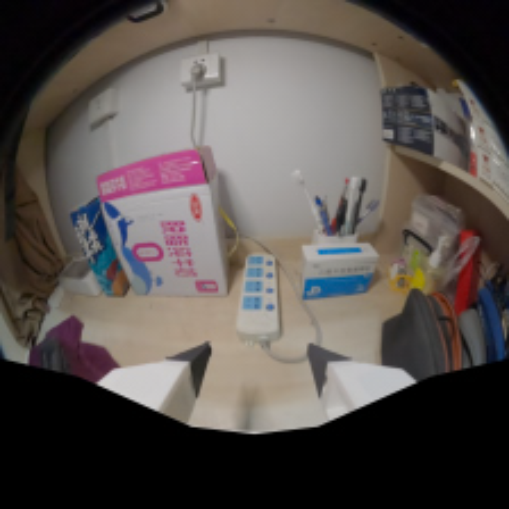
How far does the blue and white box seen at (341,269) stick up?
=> 10.0 cm
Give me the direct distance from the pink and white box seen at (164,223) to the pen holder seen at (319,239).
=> 28.3 cm
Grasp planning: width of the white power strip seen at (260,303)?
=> 6.3 cm
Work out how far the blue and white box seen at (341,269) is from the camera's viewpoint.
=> 33.4 cm
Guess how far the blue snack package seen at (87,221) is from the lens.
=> 28.4 cm
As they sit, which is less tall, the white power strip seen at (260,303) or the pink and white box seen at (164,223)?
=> the white power strip
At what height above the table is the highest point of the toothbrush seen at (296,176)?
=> 23.1 cm
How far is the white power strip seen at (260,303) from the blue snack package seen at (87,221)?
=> 37.8 cm
